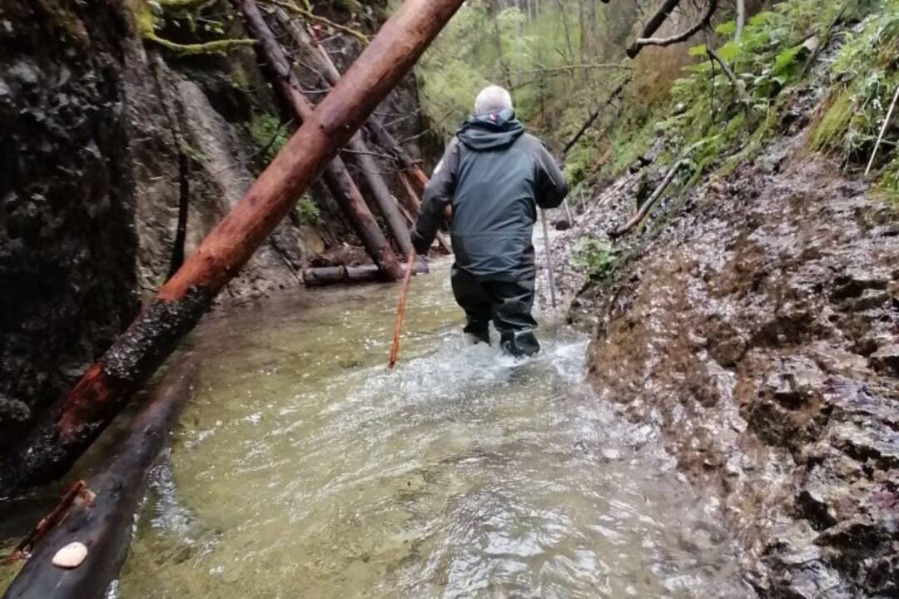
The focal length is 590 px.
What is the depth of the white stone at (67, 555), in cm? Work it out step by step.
Edge pixels: (54, 565), (86, 545)
Physical span: about 13.1 cm
Span in pixels = sqrt((86 - 54)^2 + (565 - 545)^2) = 38 px
Depth = focal length * physical span / span in pixels = 590 * 13.1 / 38 = 203.4 cm
